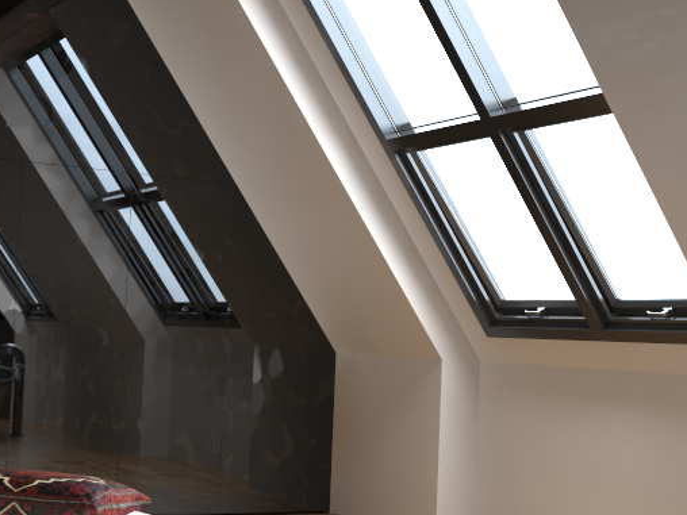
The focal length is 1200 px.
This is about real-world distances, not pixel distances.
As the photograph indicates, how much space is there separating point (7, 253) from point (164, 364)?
45.0 inches

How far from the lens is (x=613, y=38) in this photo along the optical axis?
14.7ft

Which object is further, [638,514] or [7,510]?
[638,514]

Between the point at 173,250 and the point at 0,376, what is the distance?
127cm

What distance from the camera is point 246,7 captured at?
612 cm

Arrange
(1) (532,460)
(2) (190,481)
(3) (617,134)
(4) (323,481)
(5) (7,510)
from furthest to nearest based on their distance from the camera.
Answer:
(4) (323,481), (2) (190,481), (1) (532,460), (3) (617,134), (5) (7,510)

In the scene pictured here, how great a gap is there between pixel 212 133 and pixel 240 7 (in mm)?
1160

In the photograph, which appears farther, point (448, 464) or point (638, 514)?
point (448, 464)

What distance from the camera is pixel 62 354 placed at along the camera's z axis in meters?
6.64

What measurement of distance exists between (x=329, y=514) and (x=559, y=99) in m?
3.34

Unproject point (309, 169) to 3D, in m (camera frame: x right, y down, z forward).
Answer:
(-0.19, -0.48, 6.55)

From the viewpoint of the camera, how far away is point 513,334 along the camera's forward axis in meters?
6.41

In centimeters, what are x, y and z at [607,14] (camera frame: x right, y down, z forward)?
(94, -87, 442)

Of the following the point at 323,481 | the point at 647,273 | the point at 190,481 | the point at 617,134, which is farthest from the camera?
the point at 323,481

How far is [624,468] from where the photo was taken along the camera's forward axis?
5880 millimetres

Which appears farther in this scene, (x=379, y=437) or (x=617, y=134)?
(x=379, y=437)

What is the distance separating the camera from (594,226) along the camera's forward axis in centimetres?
560

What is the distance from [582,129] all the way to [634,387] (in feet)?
4.46

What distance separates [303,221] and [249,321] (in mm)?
777

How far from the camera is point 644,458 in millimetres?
5781

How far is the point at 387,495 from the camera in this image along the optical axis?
7.04 meters

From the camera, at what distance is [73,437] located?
6.66 m

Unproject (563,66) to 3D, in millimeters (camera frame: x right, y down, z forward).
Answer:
(907, -793, 5126)
